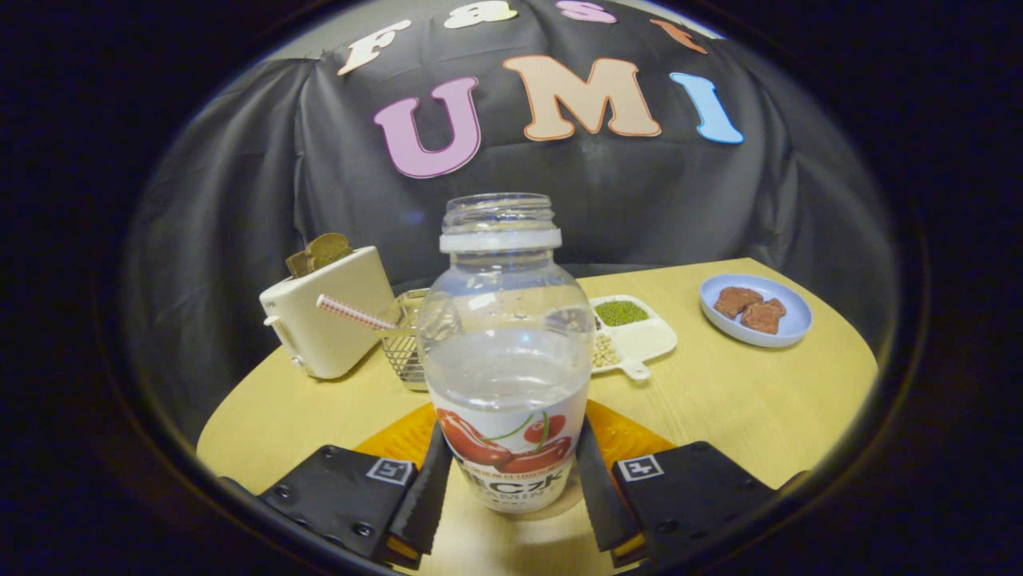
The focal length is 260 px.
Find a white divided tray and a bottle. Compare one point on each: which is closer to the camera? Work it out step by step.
White divided tray: at (644, 338), depth ~ 29.1 cm
Bottle: at (506, 325), depth ~ 8.2 cm
Depths: 8.2 < 29.1
Closer: bottle
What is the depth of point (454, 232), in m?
0.087
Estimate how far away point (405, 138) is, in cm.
52.2
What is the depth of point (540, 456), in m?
0.087
